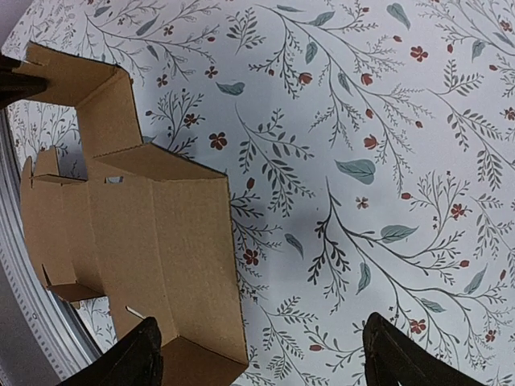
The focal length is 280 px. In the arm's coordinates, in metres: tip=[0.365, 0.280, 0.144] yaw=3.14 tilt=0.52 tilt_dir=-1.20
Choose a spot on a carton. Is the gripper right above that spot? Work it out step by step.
Carton: at (138, 235)
Where the gripper would land: (293, 262)
Gap right in the image ≈ -0.093 m
Gap up in the image ≈ 0.030 m
Image right, in the arm's axes = (cos(yaw), sin(yaw)) = (cos(3.14), sin(3.14)) = (-1.000, 0.002)
Image up, in the arm's axes = (-sin(yaw), cos(yaw)) = (-0.002, -1.000)
Move = gap right × image right + gap up × image up = -0.093 × (-1.000, 0.002) + 0.030 × (-0.002, -1.000) = (0.093, -0.030) m
New position = tip + move = (0.365, 0.280) + (0.093, -0.030) = (0.458, 0.250) m
Distance to move = √(0.093² + (-0.030)²) = 0.098 m
Lined up (within 0.02 m)? 0.098 ≥ 0.02, so no
